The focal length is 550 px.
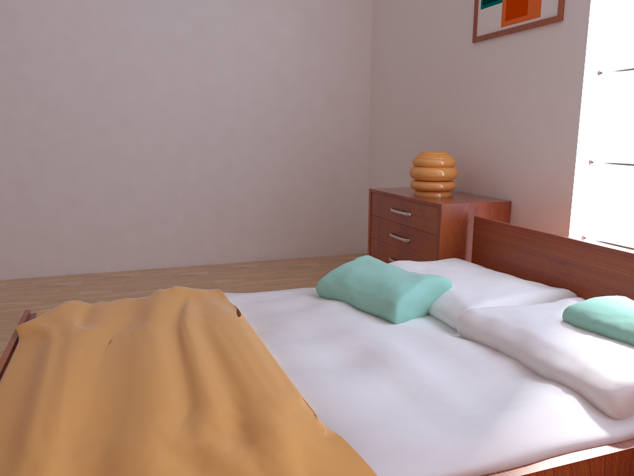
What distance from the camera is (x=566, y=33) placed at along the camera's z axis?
7.81ft

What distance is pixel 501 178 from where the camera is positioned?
2.84 metres

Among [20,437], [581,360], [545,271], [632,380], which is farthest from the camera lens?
[545,271]

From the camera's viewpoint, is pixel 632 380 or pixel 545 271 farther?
pixel 545 271

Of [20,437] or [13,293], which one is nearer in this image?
[20,437]

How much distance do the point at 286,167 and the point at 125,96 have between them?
1205 millimetres

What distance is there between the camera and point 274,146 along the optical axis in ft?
13.3

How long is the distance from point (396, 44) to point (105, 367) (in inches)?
121

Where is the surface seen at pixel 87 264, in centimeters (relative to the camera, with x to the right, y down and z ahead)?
(-156, 18, 374)

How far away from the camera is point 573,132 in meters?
2.38

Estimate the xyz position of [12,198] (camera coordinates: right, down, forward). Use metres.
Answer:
(-1.95, -0.25, 3.52)

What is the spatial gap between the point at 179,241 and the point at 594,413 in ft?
10.3

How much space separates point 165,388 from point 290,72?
3.09 metres

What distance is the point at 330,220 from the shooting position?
169 inches

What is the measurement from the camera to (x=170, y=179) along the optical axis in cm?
383

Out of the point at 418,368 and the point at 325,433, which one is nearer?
the point at 325,433

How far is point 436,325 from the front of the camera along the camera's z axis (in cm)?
192

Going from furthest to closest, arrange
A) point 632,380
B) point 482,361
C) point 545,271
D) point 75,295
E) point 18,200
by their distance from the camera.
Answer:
point 18,200 > point 75,295 > point 545,271 > point 482,361 > point 632,380

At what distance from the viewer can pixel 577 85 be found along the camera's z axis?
2339 millimetres

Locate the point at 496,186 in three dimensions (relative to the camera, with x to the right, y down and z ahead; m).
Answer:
(0.94, -0.27, 2.88)

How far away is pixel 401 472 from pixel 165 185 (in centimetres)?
313

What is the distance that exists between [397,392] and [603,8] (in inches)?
74.1

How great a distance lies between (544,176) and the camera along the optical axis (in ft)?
8.37
